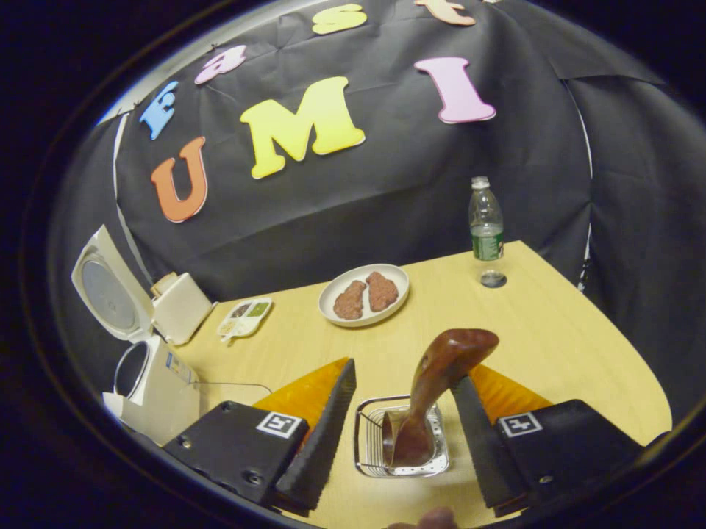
What's the depth of pixel (487, 291) in this frame? (in cm) Digits only. 37.8
Could you estimate how much farther pixel (488, 129) is from the camera than pixel (589, 341)? (in cm) Digits only. 30.0
What's the depth of pixel (552, 328) in this frame? (in cm) Digits only. 24.2
Pixel (243, 204): more than 50 cm from the lens or not? (yes/no) yes
distance pixel (589, 341) and pixel (552, 328)
(in cm) Digits only. 6.9
Out of pixel (423, 300) and pixel (552, 196), which one is the farther away? pixel (552, 196)
